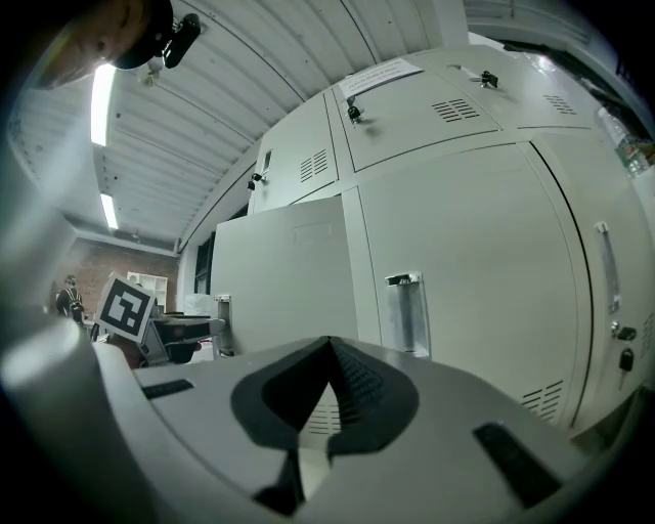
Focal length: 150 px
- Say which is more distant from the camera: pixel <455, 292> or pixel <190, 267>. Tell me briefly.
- Pixel <190, 267> is further away.
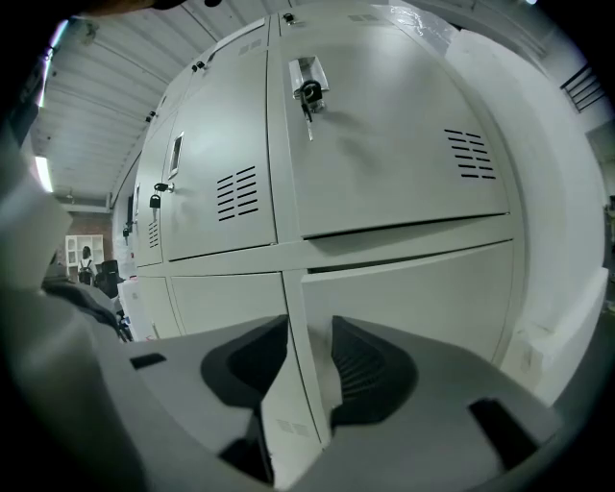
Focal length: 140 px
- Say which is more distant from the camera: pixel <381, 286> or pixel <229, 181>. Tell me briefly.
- Pixel <229, 181> is further away.
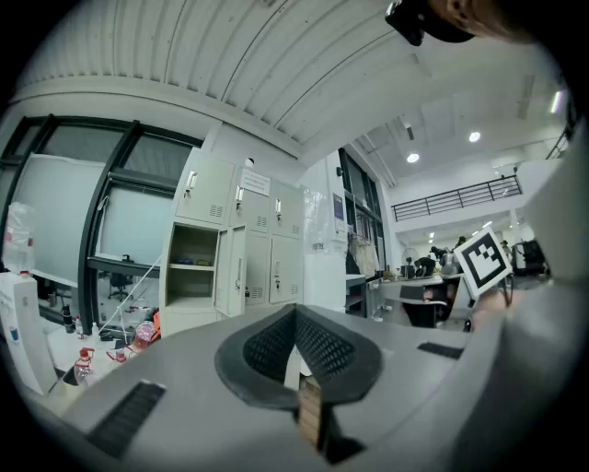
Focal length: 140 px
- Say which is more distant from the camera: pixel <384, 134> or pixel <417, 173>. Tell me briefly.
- Pixel <417, 173> is further away.
